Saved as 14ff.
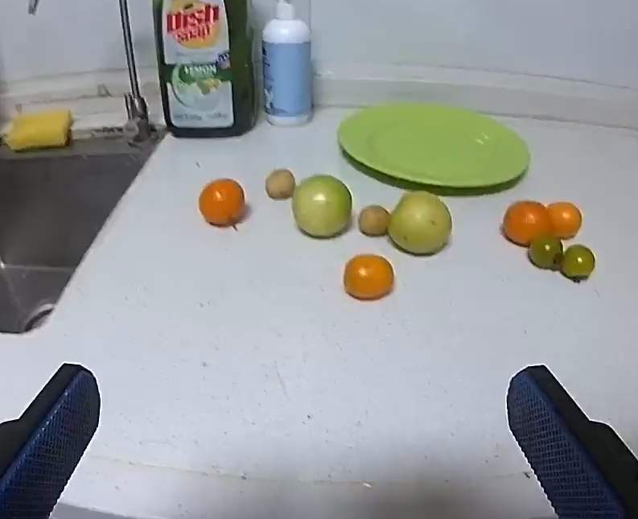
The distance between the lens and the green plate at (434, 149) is 0.556 m.
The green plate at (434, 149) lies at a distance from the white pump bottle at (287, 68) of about 0.200 m.
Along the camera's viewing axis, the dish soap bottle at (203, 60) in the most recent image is 0.518 m out.
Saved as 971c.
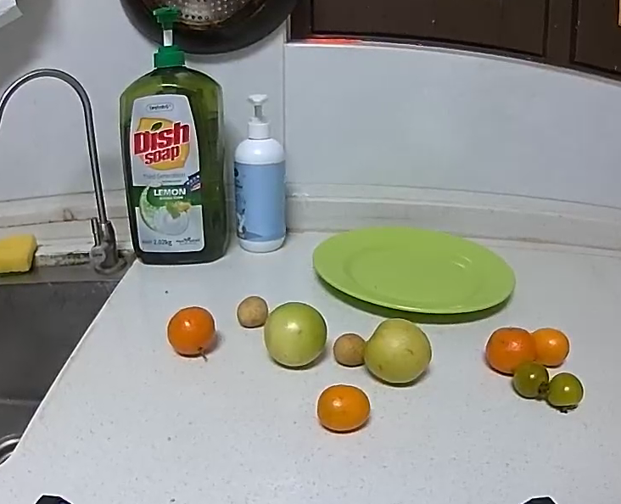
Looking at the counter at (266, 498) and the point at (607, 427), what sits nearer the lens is the counter at (266, 498).
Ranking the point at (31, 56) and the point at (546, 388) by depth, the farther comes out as the point at (31, 56).
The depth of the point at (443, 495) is 0.287 m.
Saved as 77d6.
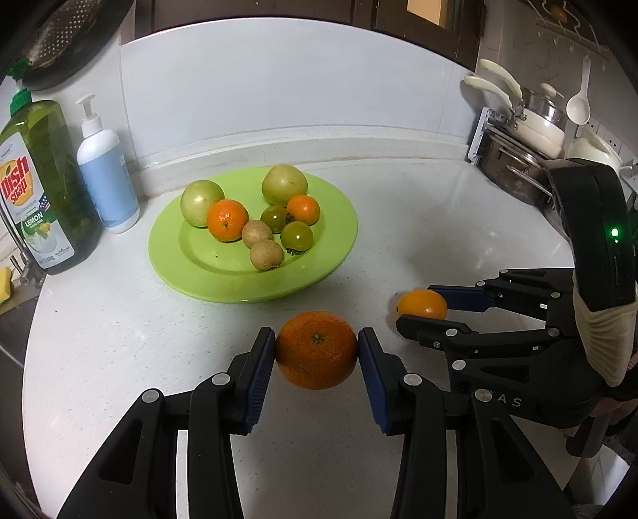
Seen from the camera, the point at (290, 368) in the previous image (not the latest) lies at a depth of 0.412 m.
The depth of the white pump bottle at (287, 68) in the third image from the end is 0.560 m.
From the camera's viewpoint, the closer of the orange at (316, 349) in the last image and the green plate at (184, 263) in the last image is the orange.
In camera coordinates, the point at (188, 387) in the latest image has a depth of 0.142 m.
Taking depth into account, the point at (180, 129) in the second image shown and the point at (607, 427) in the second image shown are 0.494 m apart.
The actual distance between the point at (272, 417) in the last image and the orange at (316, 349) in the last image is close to 0.072 m.
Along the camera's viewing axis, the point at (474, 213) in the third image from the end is 0.455 m out.
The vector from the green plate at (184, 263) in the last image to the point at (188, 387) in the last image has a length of 0.111 m.
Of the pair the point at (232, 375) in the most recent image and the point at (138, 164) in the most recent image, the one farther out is the point at (138, 164) in the most recent image.
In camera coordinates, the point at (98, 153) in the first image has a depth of 0.596 m.
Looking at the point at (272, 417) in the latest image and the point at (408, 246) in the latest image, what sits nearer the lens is the point at (272, 417) in the latest image.
